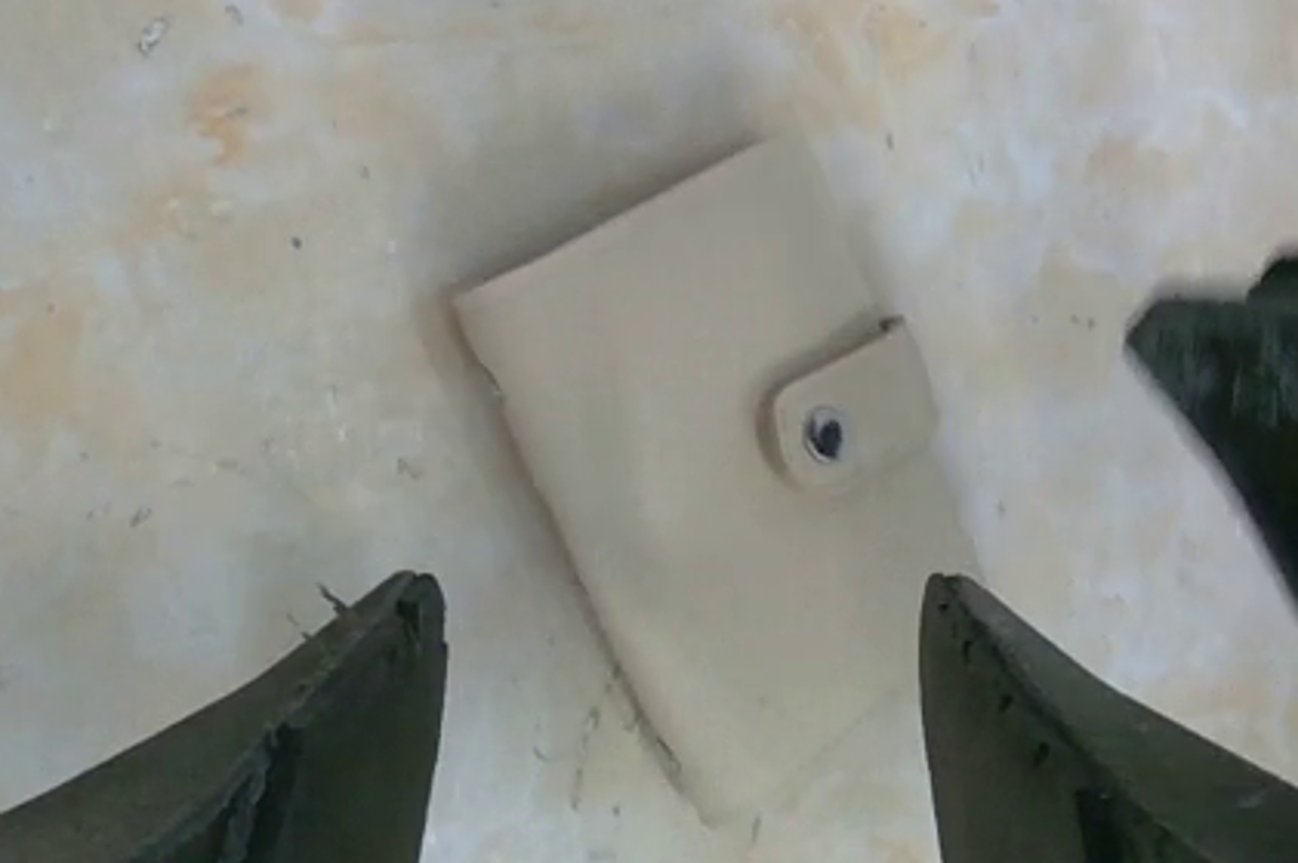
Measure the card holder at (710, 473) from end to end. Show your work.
True size ≈ 10.5 cm
Endpoints: (621, 212), (870, 711)
Apparent size = √((870 - 621)² + (711 - 212)²) = 558 px
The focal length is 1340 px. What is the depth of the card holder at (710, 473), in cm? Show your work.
Depth = focal length · true size / apparent size = 1340 · 10.5 / 558 = 25.2 cm
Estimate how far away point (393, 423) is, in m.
0.22
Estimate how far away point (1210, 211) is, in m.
0.33
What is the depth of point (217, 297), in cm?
20.3
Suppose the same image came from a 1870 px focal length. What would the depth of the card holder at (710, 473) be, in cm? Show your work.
Depth = focal length · true size / apparent size = 1870 · 10.5 / 558 = 35.2 cm
